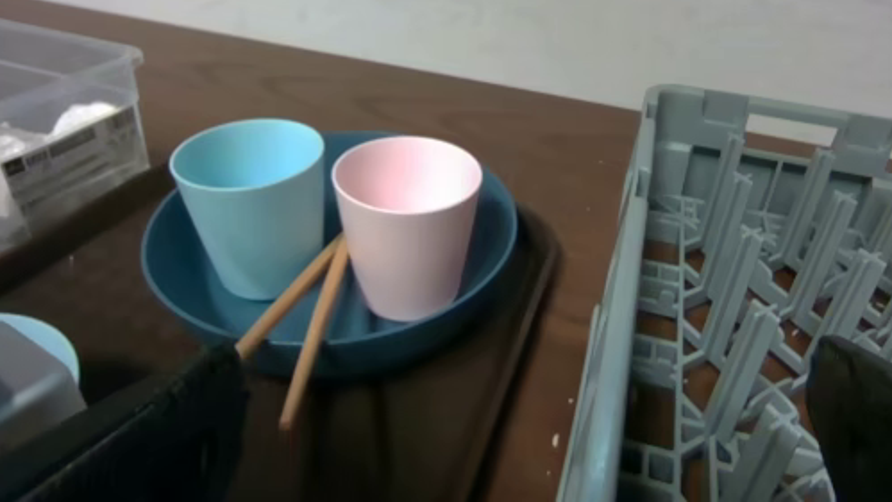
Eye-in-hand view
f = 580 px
**Question:** Which way should the gripper move sideways to line up with the pink cup, left or right?
**Answer:** left

**Question:** would sliding the gripper to the right take it further from the dark-blue dish at column 372, row 343? Yes or no?
**Answer:** Yes

**Question:** Tell me whether the pink cup needs to go down or up in the image to reach the dark-blue dish at column 372, row 343.
**Answer:** down

